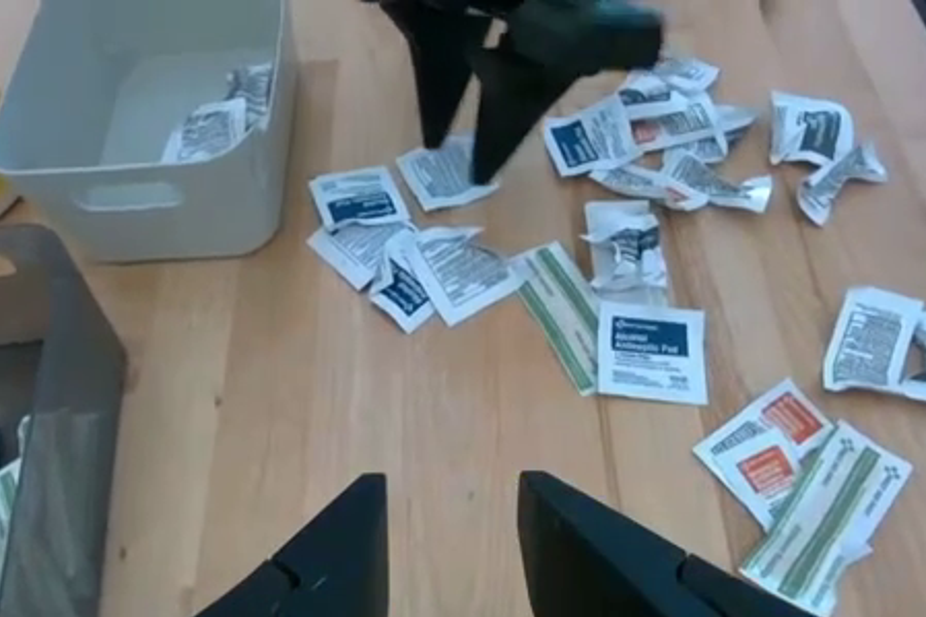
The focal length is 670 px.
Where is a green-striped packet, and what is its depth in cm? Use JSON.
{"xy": [555, 291], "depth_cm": 34.9}
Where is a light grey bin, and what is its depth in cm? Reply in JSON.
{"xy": [128, 60], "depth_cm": 46.1}
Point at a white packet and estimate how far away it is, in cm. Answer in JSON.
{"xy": [858, 166], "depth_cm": 36.1}
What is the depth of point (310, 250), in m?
0.380
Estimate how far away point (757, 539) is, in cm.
28.3
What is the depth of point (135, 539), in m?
0.311
